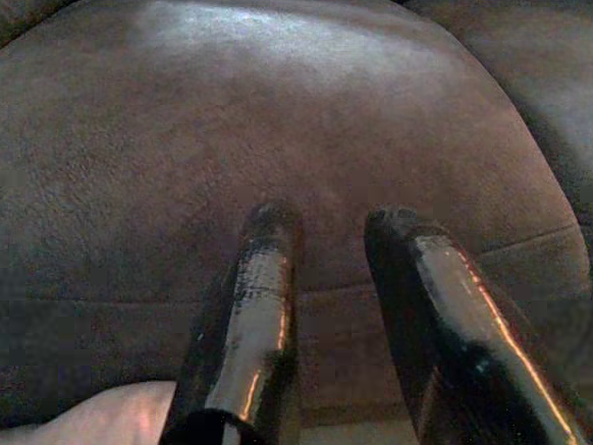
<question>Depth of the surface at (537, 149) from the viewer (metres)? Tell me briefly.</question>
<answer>The surface at (537, 149) appears at a camera distance of 0.322 m.</answer>
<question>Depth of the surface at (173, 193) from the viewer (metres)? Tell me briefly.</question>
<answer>The surface at (173, 193) appears at a camera distance of 0.244 m.</answer>
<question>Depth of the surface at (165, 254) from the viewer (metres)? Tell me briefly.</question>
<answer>The surface at (165, 254) appears at a camera distance of 0.239 m.</answer>
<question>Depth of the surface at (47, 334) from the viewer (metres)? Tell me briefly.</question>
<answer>The surface at (47, 334) appears at a camera distance of 0.242 m.</answer>
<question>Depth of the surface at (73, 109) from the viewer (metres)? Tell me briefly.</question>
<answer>The surface at (73, 109) appears at a camera distance of 0.272 m.</answer>
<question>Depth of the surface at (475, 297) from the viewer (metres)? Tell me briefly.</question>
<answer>The surface at (475, 297) appears at a camera distance of 0.060 m.</answer>
